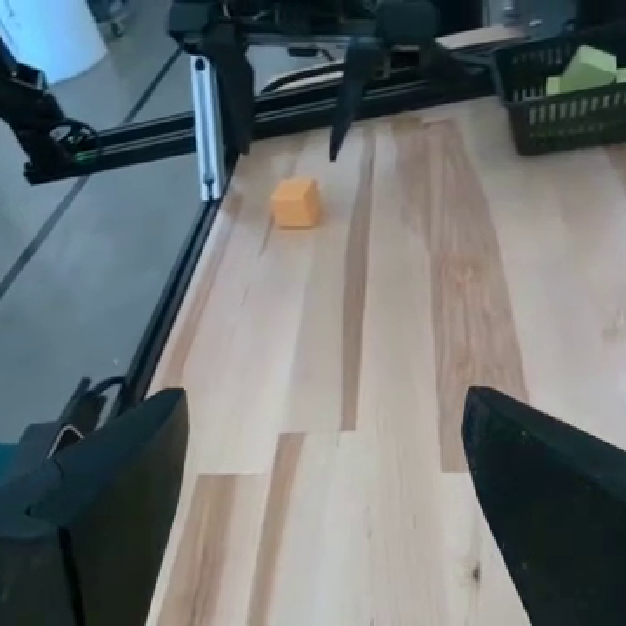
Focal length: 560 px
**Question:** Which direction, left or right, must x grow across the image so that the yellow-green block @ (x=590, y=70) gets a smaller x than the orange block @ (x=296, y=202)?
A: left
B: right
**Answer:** A

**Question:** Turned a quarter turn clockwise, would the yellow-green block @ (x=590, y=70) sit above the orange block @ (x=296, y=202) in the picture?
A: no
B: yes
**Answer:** A

